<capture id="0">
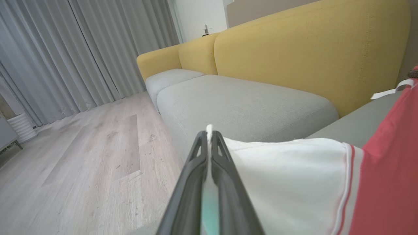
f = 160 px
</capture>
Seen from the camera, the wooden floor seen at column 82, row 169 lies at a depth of 115.9 cm.
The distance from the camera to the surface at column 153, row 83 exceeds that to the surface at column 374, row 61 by 123.8 cm.
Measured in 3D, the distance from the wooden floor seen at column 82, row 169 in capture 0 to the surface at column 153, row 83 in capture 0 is 103.3 cm.
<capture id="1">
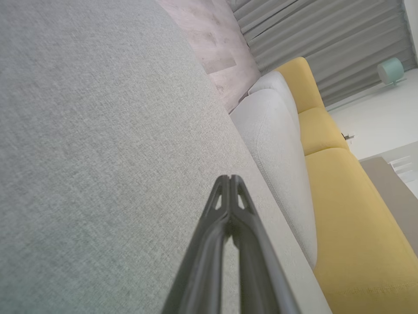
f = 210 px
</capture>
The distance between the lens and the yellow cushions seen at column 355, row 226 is 83.8 cm.
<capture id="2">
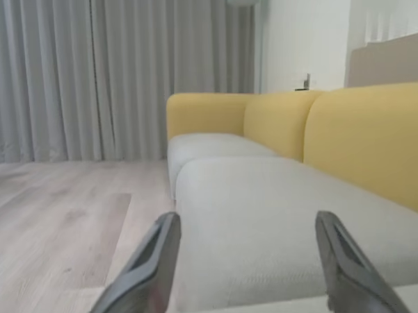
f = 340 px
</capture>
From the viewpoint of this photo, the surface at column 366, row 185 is 108.4 cm away.
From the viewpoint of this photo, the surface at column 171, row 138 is 286.8 cm away.
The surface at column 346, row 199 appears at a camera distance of 84.1 cm.
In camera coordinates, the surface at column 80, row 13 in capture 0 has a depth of 246.2 cm.
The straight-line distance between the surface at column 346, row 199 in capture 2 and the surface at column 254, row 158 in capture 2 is 63.7 cm.
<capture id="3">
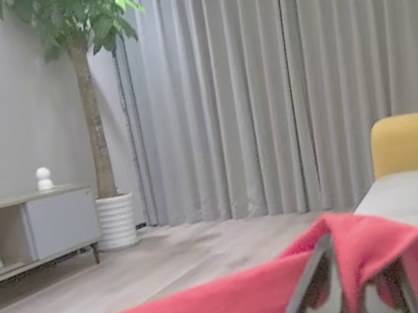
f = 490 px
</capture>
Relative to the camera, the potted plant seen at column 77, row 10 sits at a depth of 336.6 cm.
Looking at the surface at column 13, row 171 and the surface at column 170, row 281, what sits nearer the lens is the surface at column 170, row 281.
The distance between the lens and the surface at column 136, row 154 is 429.6 cm.
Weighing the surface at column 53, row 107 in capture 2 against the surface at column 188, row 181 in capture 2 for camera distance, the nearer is the surface at column 188, row 181 in capture 2.
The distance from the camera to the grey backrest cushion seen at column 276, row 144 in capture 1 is 73.3 cm.
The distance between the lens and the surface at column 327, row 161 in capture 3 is 368.9 cm.
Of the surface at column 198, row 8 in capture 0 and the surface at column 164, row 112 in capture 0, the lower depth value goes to the surface at column 164, row 112 in capture 0.
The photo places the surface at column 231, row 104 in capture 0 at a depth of 64.9 cm.
